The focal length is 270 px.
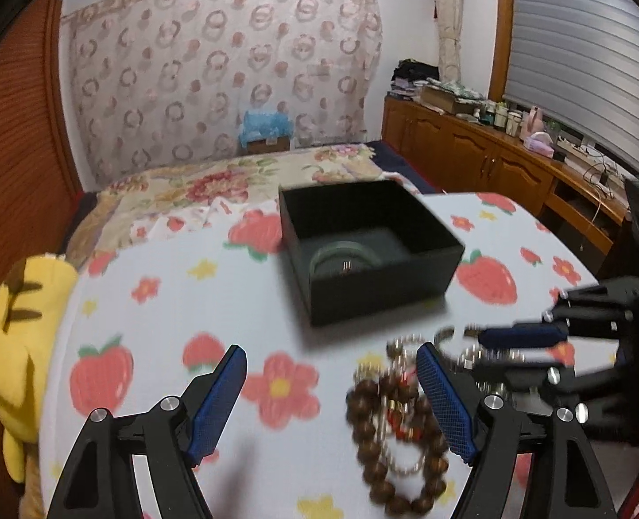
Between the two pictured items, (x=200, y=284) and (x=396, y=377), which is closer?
(x=396, y=377)

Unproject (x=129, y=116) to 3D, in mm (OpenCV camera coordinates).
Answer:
(-1347, -1030, 1378)

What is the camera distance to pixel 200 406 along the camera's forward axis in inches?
2.80

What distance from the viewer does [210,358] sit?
0.183 metres

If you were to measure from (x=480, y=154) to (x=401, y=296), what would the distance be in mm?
1468

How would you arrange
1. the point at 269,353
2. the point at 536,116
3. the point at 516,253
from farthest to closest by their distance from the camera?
the point at 536,116, the point at 516,253, the point at 269,353

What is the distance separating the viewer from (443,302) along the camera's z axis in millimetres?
225

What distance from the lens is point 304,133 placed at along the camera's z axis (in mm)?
1944

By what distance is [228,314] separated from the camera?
0.703 ft

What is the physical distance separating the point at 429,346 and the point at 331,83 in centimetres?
212.8

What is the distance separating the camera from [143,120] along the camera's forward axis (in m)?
1.442

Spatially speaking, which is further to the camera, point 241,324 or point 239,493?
point 241,324

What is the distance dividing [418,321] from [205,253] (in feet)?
0.724

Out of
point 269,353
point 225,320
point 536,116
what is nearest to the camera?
point 269,353

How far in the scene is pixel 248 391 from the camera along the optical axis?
165 millimetres

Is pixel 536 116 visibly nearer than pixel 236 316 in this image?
No

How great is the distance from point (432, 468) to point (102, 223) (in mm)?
1083

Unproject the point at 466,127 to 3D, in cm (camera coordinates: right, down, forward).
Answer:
(83.9, -79.0, 129.0)

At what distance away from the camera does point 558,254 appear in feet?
0.935

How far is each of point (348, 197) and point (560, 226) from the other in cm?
155.8

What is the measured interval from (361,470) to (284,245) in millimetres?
219

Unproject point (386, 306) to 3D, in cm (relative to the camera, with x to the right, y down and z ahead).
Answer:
(5.4, 3.8, 21.2)

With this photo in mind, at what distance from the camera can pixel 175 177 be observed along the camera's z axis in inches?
43.28
